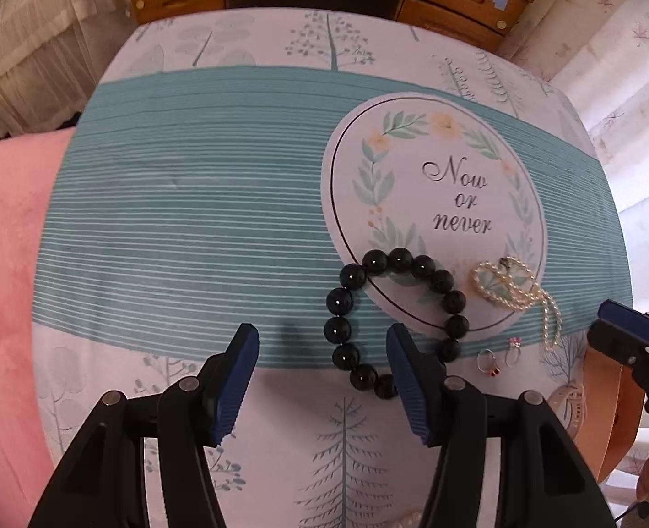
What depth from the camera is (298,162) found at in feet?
0.584

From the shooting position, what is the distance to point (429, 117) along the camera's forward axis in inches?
8.04

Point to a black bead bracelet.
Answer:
(395,317)

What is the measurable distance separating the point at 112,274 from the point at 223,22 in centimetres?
28.0

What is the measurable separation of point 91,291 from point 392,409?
0.689 ft

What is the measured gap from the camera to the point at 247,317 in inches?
6.05

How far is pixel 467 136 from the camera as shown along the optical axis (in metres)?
0.206

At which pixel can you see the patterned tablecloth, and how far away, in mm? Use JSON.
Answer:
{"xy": [194, 221], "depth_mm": 161}

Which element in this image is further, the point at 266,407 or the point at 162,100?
the point at 162,100

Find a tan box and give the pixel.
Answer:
(606, 404)

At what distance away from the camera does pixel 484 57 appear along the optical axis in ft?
0.828

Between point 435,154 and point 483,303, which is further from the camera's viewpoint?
point 435,154

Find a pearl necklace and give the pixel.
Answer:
[514,289]

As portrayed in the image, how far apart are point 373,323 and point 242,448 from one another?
0.111 m

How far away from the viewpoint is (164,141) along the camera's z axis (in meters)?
0.170

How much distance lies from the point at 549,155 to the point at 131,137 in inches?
16.38

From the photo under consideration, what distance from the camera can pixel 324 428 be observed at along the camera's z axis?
14.5cm

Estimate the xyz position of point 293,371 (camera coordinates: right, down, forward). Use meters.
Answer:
(-0.018, 0.060, 0.150)

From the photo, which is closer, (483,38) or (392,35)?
(392,35)

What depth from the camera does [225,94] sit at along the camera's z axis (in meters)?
0.184

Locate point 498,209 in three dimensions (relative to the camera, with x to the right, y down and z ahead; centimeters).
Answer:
(14.1, -4.2, 19.3)
